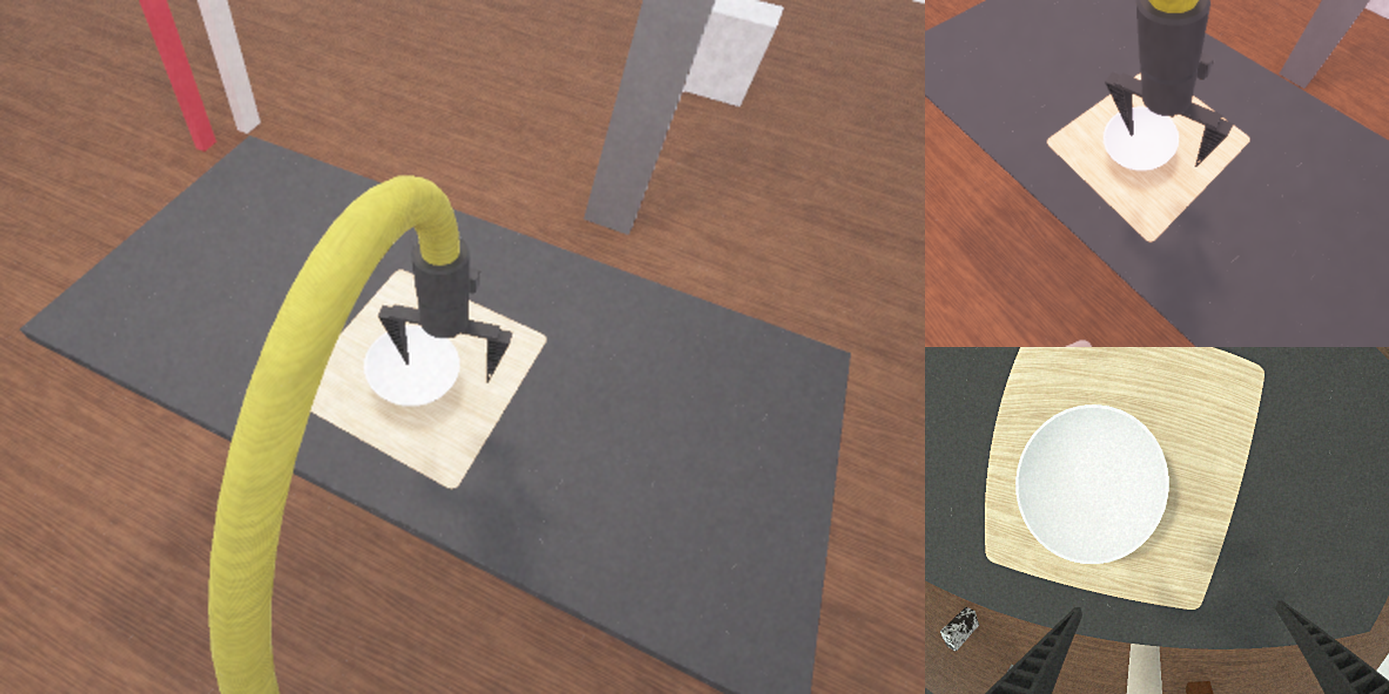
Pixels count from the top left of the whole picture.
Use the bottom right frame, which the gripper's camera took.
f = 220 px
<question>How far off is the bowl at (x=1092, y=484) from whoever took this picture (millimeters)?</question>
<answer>Roughly 228 mm</answer>
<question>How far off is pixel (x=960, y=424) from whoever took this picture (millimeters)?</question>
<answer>Roughly 204 mm</answer>
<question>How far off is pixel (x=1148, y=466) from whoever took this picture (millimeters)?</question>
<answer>Roughly 208 mm</answer>
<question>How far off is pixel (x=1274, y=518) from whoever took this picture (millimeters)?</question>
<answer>Roughly 246 mm</answer>
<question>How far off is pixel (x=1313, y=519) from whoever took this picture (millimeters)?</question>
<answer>Roughly 248 mm</answer>
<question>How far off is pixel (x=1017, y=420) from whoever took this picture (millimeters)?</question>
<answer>Roughly 210 mm</answer>
